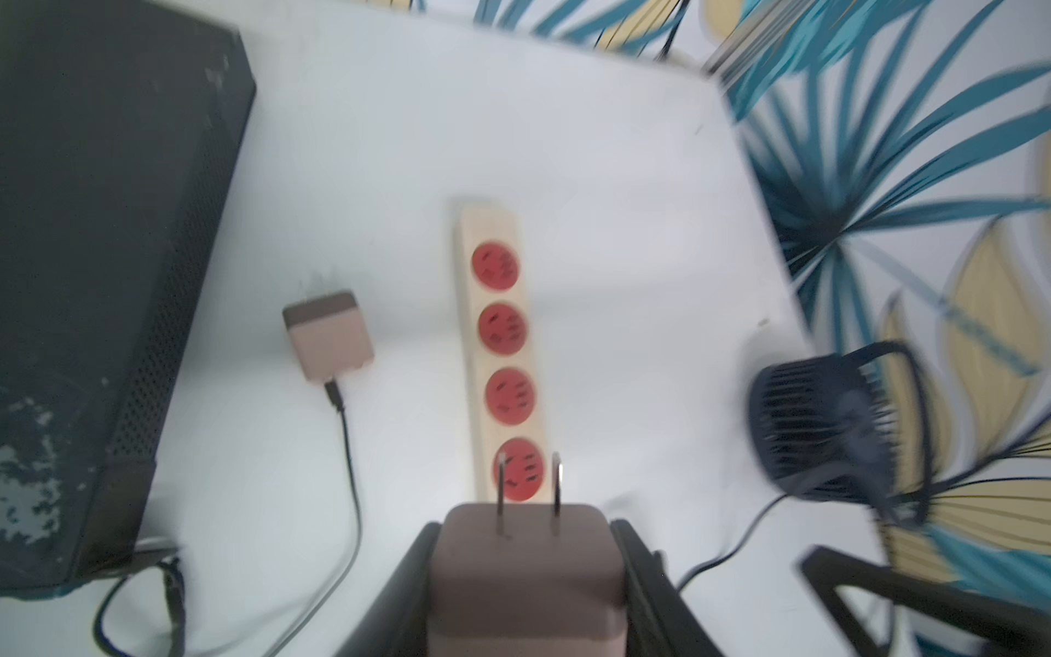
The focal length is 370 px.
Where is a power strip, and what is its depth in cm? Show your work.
Position in the image: (498, 340)
Opposite edges: (466, 356), (532, 350)
Apparent size = sqrt((532 - 466)**2 + (356 - 350)**2) = 66 px
Physical size ~ 4.8 cm
Depth = focal length * physical size / apparent size = 370 * 4.8 / 66 = 26.9 cm
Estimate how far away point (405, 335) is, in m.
0.27
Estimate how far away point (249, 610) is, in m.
0.20
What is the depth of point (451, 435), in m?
0.26
